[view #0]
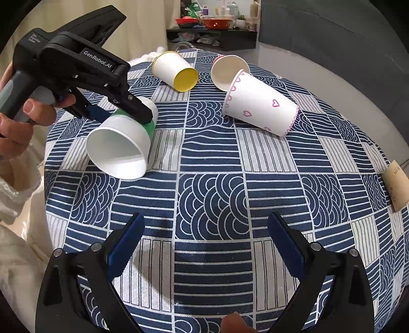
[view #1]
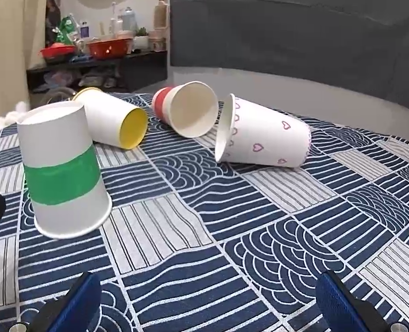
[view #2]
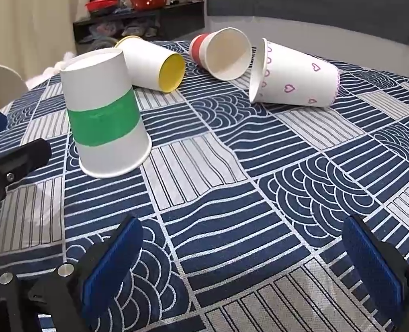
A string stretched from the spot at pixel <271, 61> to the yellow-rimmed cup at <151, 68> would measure 147 millimeters.
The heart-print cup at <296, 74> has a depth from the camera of 223 millimeters.
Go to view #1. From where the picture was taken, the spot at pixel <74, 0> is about 1135 millimeters away.
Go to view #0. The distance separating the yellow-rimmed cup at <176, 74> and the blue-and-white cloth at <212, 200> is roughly 222 millimeters.
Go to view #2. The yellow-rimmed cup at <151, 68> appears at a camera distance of 283 millimeters.
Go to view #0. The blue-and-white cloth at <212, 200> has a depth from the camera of 159 millimeters.
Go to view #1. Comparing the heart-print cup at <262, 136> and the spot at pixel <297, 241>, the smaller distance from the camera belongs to the spot at pixel <297, 241>.
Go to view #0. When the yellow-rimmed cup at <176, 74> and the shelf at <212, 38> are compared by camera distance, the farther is the shelf.
